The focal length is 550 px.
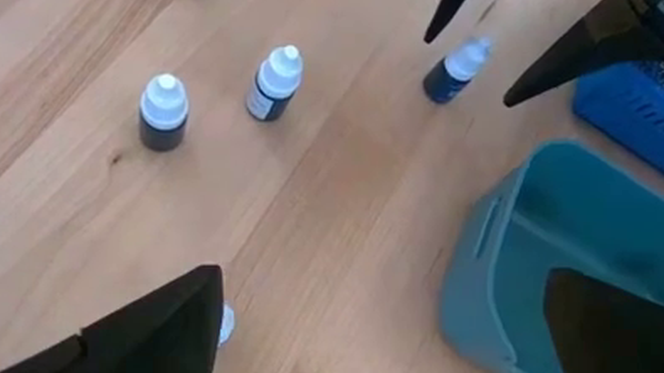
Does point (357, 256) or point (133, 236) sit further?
point (357, 256)

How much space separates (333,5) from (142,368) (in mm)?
258

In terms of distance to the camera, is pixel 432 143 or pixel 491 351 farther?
pixel 432 143

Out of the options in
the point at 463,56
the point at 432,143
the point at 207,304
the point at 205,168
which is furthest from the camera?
the point at 432,143

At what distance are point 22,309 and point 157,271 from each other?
0.164ft

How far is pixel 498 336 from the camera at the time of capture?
0.661 ft

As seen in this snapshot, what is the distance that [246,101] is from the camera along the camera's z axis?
26.1 centimetres

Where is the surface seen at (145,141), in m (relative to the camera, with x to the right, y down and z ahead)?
(-0.080, -0.019, 0.237)

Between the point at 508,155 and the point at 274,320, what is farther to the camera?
the point at 508,155

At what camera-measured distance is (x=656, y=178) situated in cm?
33.9

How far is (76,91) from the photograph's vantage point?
23.7cm

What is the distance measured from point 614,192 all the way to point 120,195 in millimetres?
224

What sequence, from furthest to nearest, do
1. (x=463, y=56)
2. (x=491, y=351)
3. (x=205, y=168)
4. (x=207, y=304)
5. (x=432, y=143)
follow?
1. (x=432, y=143)
2. (x=463, y=56)
3. (x=205, y=168)
4. (x=491, y=351)
5. (x=207, y=304)

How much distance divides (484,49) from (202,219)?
158mm

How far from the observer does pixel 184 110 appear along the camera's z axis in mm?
214

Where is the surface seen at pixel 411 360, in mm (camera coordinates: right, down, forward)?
(36, 80, 249)

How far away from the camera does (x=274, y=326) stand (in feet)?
0.765

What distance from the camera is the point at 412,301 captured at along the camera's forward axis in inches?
10.16

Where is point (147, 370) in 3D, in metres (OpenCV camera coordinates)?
(-0.025, 0.025, 0.073)

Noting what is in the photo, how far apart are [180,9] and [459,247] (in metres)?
0.178

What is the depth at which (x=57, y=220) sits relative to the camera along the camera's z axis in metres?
0.218

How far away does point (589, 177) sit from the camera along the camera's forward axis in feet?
0.836

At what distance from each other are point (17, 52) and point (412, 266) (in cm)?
20.0
